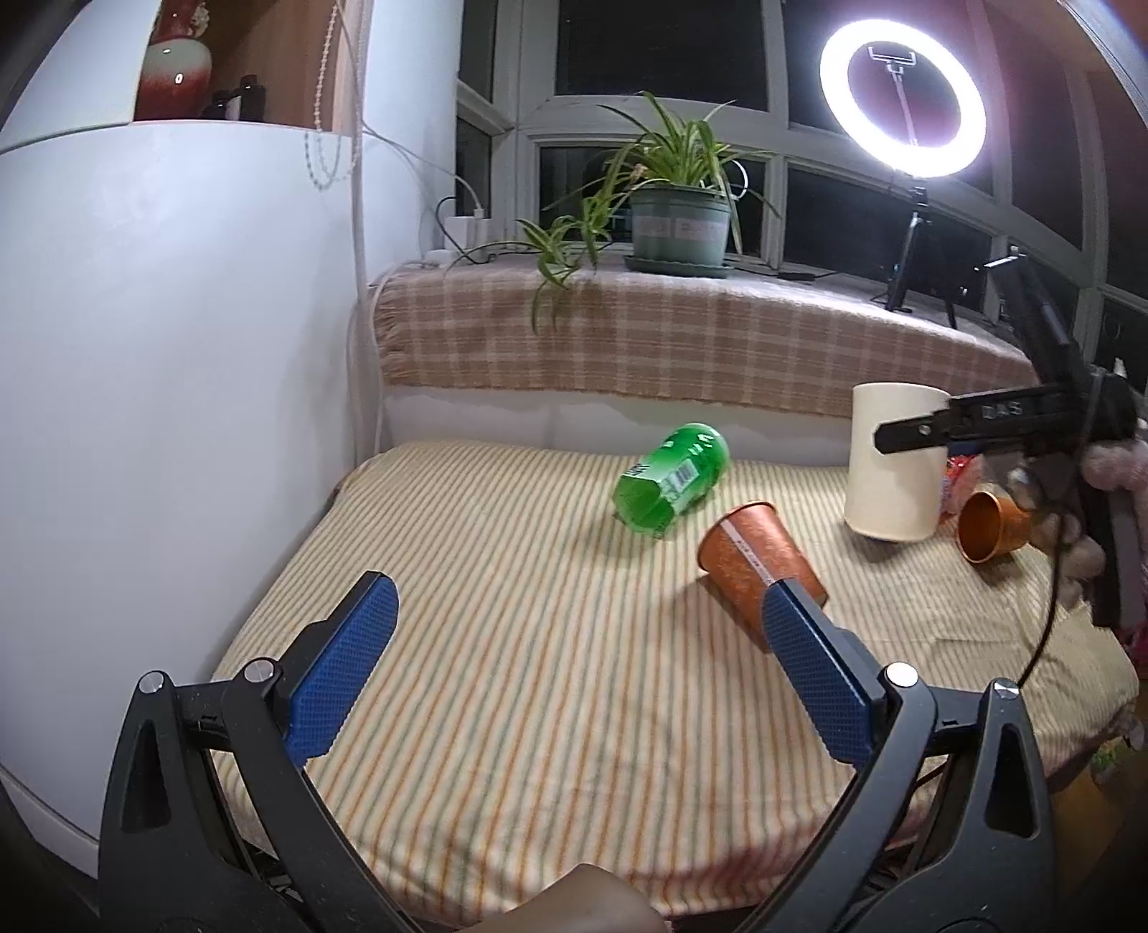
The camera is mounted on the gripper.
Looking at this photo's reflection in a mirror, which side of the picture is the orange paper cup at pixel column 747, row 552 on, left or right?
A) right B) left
B)
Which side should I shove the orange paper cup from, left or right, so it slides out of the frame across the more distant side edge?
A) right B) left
A)
